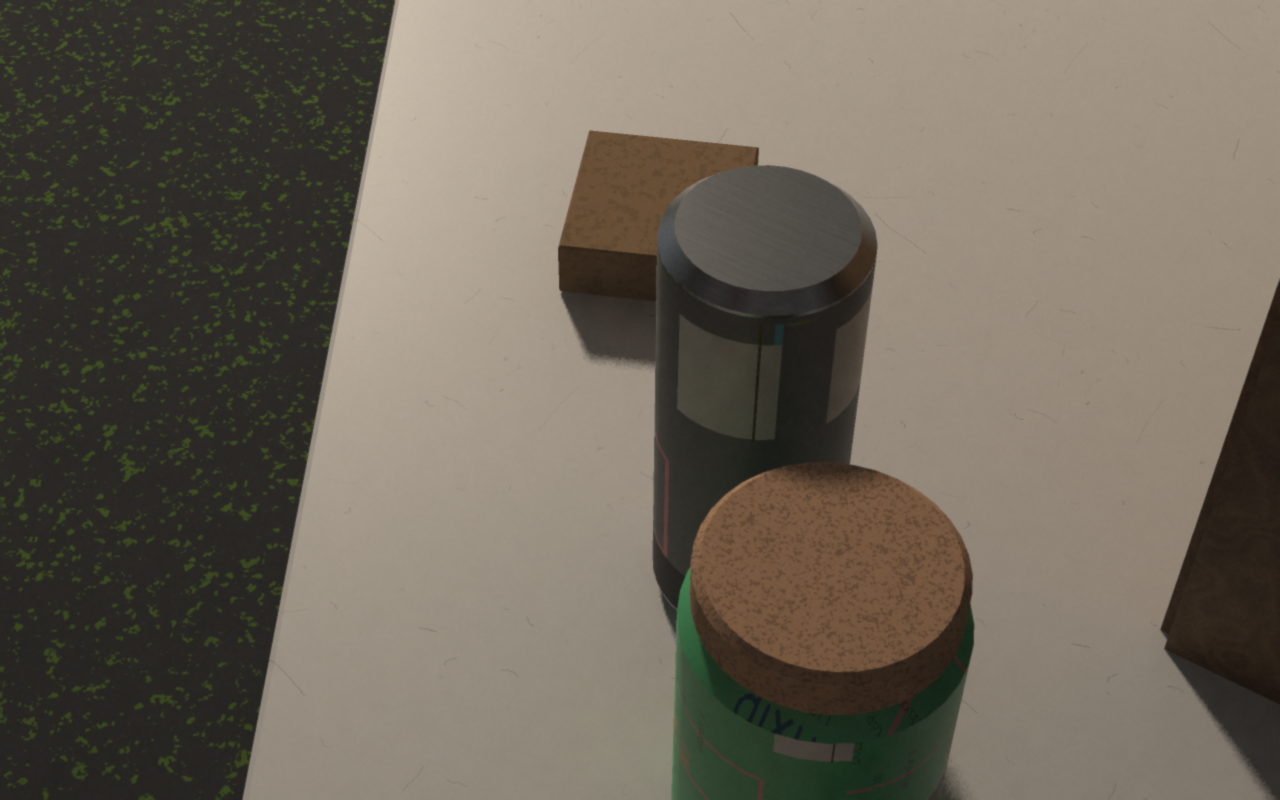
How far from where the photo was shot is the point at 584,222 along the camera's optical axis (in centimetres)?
63.3

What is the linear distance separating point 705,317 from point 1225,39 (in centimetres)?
36.8

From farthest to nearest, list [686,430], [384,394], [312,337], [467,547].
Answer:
[312,337] > [384,394] > [467,547] > [686,430]

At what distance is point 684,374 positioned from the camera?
1.558ft

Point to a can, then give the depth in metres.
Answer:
(752,341), 0.455 metres

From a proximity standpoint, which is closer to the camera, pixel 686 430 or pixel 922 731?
pixel 922 731

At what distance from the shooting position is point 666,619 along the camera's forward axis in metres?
0.549

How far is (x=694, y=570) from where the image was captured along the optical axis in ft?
1.383

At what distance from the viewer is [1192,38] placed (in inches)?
28.98

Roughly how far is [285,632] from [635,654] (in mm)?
99

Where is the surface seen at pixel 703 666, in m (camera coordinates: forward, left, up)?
(0.425, -0.014, -0.059)

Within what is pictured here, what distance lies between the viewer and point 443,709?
0.528 meters

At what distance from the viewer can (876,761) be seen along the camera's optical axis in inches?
16.57

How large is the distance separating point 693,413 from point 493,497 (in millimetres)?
116

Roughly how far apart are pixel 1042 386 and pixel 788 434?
161 millimetres

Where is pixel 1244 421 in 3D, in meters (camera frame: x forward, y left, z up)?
(0.473, -0.148, -0.005)

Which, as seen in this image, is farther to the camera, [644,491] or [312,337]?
[312,337]

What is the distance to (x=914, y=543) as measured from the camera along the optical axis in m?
0.425
